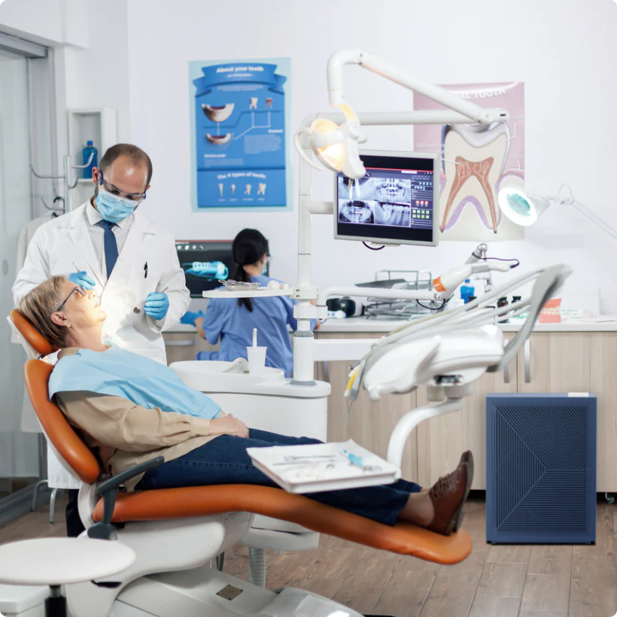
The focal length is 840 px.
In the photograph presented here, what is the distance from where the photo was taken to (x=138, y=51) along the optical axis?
4090mm

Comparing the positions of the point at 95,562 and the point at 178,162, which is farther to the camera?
the point at 178,162

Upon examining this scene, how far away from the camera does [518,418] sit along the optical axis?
3201mm

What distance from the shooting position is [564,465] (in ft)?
10.3

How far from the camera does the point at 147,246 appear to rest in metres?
2.90

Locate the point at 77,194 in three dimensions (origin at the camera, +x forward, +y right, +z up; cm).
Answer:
(388, -107, 53)

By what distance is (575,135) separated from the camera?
3895 mm

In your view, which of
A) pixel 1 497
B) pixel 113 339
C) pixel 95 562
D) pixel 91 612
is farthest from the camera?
pixel 1 497

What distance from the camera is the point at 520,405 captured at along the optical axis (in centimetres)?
321

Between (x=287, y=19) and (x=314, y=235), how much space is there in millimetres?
1069

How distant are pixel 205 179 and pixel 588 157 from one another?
185 cm

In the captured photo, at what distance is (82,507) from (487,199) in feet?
8.54

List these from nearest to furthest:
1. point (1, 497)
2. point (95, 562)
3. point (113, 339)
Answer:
point (95, 562)
point (113, 339)
point (1, 497)

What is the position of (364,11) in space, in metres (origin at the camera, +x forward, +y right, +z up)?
(4.04, 0.27, 1.43)

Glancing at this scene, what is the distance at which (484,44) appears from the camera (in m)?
3.95

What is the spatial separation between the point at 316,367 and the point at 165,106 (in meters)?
1.58

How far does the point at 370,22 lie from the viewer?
4.04 m

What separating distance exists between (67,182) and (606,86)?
249cm

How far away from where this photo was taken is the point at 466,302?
12.5ft

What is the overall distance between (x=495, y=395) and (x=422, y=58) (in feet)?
5.61

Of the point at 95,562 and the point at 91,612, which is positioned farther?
the point at 91,612

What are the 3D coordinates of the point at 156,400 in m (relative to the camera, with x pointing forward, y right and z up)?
(2.13, -0.39, -0.24)
